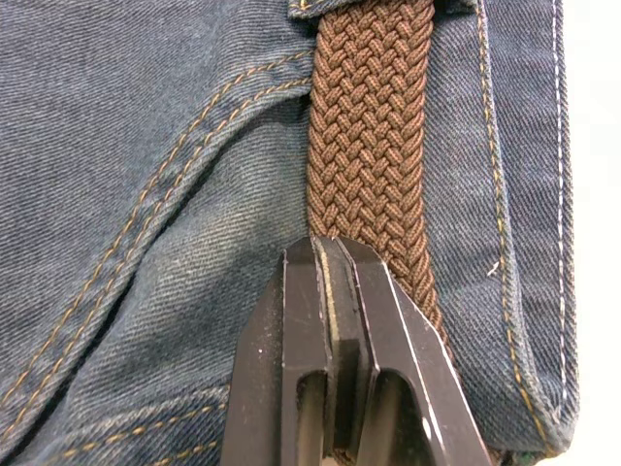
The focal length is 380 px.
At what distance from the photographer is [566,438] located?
79mm

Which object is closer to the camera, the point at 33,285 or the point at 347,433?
the point at 347,433

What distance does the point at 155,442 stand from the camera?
0.07m

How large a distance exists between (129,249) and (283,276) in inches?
1.61

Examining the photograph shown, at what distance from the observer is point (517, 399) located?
0.248 ft

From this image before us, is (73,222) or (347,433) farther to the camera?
(73,222)

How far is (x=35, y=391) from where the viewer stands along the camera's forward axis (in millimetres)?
78

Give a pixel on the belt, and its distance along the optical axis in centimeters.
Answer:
(369,145), 9.3 centimeters

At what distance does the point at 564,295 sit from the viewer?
9.3 cm

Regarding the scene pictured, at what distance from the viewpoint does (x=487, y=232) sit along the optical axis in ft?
0.31

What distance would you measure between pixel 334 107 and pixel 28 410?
0.10 metres

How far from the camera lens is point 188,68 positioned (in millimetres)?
105

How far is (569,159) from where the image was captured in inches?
3.93

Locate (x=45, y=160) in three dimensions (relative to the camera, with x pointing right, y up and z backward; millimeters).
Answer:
(-68, 19, -99)

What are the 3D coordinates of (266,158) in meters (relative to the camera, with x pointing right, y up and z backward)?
(-0.010, 0.019, -0.096)

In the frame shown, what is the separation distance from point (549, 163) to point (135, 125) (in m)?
0.11
